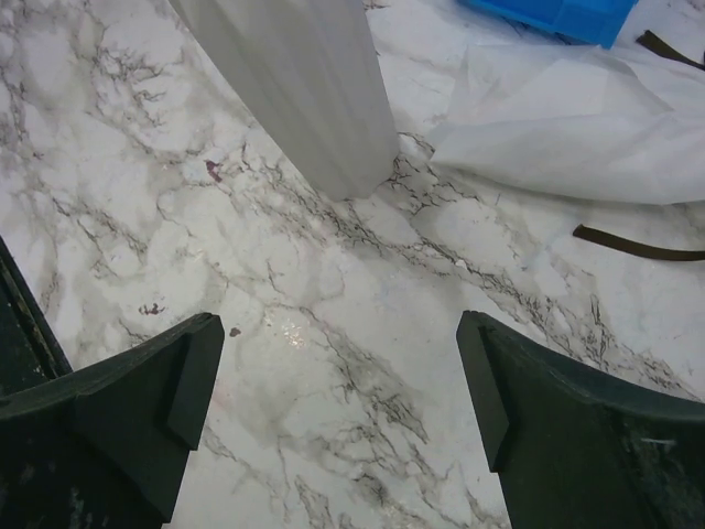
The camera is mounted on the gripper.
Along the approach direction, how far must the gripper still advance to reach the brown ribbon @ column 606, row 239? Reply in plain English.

In the pointing direction, the distance still to close between the jaws and the brown ribbon @ column 606, row 239 is 5.1 inches.

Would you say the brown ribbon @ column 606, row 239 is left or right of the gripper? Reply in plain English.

Relative to the end effector, the brown ribbon @ column 606, row 239 falls on the right.

